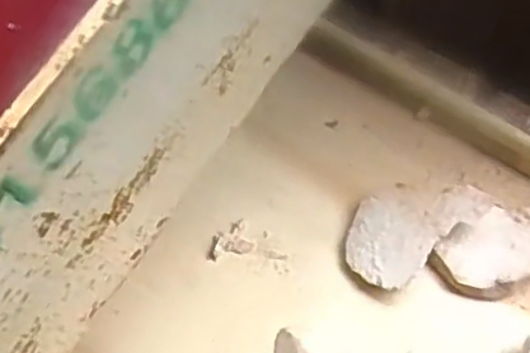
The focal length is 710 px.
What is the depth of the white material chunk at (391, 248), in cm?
50.5
